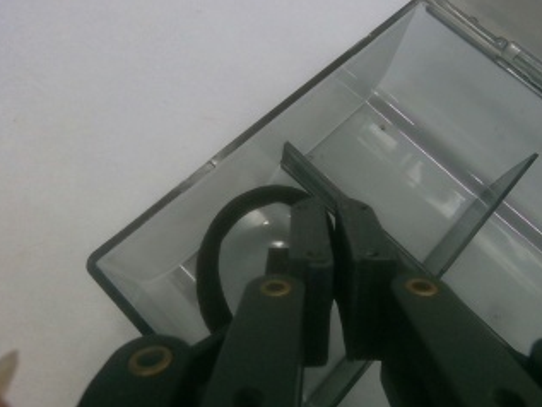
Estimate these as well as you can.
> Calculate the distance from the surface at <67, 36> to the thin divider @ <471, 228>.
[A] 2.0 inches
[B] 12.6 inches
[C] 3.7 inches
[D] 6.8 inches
[D] 6.8 inches
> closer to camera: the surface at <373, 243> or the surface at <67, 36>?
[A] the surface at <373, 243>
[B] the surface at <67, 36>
[A] the surface at <373, 243>
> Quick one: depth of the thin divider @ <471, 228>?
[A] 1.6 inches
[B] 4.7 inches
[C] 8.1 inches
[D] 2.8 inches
[B] 4.7 inches
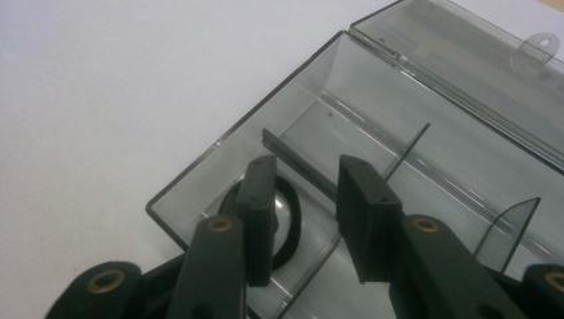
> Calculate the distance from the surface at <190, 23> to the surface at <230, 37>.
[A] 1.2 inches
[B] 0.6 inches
[A] 1.2 inches
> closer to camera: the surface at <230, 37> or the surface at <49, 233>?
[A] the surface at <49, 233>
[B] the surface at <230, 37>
[A] the surface at <49, 233>
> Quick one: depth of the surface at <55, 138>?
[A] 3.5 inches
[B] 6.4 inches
[B] 6.4 inches
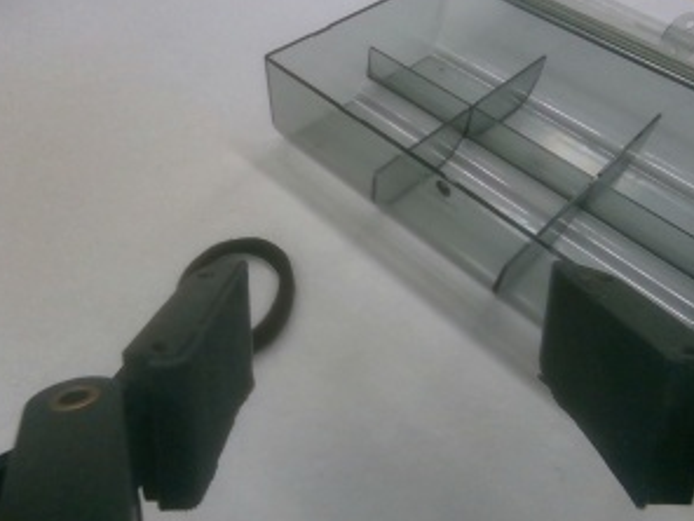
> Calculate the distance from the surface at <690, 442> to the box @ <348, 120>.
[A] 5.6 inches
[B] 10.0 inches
[A] 5.6 inches
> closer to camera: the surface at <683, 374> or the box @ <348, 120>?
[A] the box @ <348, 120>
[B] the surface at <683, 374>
[B] the surface at <683, 374>
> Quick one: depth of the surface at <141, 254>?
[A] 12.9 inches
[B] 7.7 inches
[B] 7.7 inches
